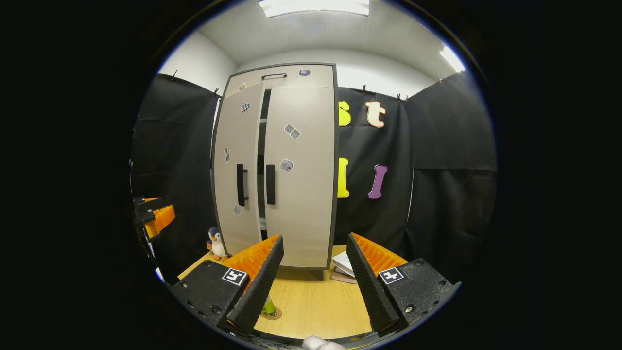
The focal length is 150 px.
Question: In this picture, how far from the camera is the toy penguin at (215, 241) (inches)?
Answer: Approximately 26.1 in

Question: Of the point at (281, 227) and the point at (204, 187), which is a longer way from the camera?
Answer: The point at (204, 187)

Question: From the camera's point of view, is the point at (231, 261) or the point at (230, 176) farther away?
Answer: The point at (230, 176)

